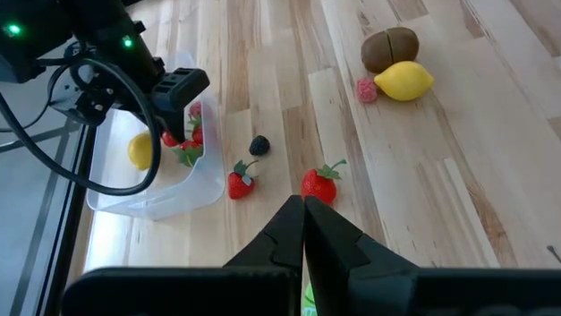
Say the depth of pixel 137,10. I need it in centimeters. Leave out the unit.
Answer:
60.3
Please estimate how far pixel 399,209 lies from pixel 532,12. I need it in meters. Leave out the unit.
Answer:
0.283
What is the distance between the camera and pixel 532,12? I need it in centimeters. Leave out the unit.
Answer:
33.3
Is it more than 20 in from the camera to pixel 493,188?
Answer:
no
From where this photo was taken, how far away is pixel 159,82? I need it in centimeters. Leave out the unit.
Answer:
28.7
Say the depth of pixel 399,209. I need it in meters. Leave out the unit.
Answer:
0.286
